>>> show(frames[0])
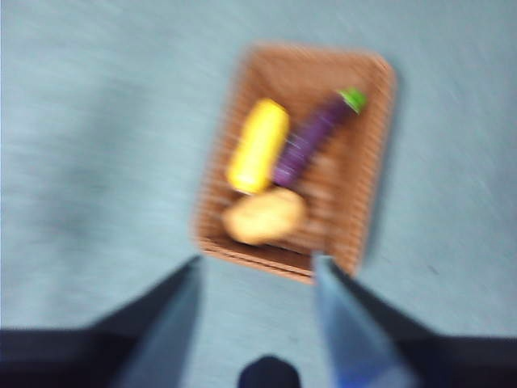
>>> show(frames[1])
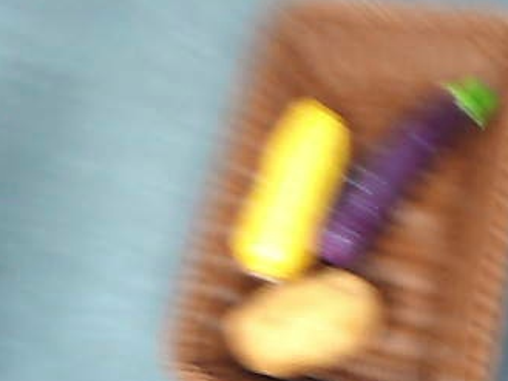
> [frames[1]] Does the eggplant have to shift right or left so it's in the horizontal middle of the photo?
left
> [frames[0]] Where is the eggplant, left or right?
right
